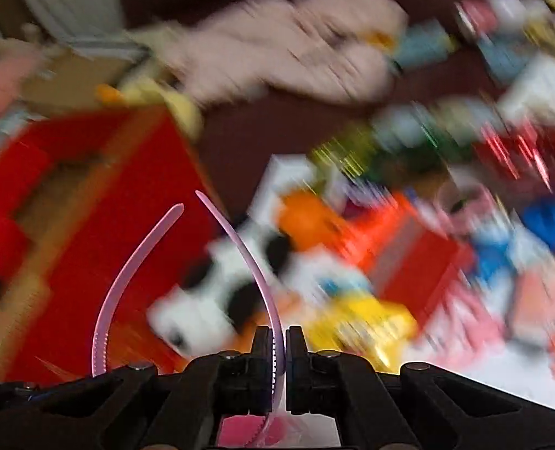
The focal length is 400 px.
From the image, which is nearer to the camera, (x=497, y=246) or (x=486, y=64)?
(x=497, y=246)

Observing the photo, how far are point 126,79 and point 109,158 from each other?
0.677 m

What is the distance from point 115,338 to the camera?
33.6 cm

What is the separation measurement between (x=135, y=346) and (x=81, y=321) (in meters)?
0.075

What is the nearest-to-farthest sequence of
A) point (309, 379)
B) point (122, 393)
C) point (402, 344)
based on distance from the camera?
point (122, 393) < point (309, 379) < point (402, 344)

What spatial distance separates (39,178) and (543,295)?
59.6 cm

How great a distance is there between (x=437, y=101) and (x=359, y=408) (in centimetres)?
71.7

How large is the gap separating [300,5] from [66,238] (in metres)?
0.889

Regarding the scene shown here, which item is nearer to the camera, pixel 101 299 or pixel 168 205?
pixel 101 299

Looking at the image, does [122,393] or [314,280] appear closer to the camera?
[122,393]

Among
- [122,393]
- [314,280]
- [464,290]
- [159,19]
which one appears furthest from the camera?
[159,19]

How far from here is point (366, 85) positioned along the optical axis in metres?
0.740

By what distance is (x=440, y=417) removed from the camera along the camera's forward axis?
0.215ft

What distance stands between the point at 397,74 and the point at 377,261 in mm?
582

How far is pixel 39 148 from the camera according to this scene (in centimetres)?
48.5

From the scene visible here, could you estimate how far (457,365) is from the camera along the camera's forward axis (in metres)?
0.306

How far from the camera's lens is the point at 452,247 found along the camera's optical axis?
34.7 centimetres

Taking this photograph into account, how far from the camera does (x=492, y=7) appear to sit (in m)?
0.690

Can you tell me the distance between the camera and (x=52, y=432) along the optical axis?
0.179 feet

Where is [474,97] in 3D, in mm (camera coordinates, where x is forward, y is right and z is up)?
(636, 343, 225)

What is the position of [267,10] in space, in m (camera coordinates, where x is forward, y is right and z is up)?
(0.935, -0.026, 0.539)

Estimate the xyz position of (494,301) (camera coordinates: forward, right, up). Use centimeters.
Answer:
(33.8, 20.0, -7.0)

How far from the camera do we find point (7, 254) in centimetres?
29.6
